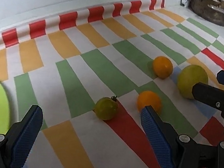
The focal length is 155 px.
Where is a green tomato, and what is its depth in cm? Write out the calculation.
Location: (106, 108)
Edge pixels: (93, 110), (118, 107)
Size in pixels = √((118 - 93)² + (110 - 107)²) = 25 px
True size ≈ 3.0 cm
Distance = focal length × true size / size in pixels = 155 × 3.0 / 25 = 18.6 cm
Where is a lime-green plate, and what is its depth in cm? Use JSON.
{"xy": [3, 97], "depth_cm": 18.8}
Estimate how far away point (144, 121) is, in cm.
10.5
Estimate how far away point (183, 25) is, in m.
0.383
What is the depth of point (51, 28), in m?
0.347
